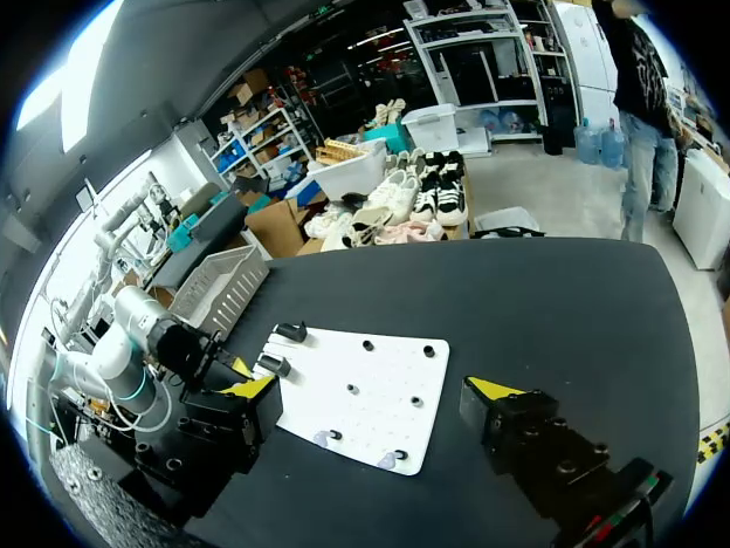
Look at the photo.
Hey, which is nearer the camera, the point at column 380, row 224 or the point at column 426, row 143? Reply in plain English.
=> The point at column 380, row 224, by the look of it.
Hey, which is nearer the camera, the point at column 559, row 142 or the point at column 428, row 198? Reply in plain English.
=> The point at column 428, row 198, by the look of it.
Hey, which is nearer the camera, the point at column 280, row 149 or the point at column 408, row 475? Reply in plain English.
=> The point at column 408, row 475, by the look of it.
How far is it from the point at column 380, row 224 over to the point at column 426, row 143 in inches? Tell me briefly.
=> Roughly 28.1 inches.
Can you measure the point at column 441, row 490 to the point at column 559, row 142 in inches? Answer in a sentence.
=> I'd say 121.4 inches.
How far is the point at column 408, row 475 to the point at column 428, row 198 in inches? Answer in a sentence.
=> I get 33.8 inches.
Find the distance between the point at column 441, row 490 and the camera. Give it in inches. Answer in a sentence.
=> I'd say 6.3 inches.
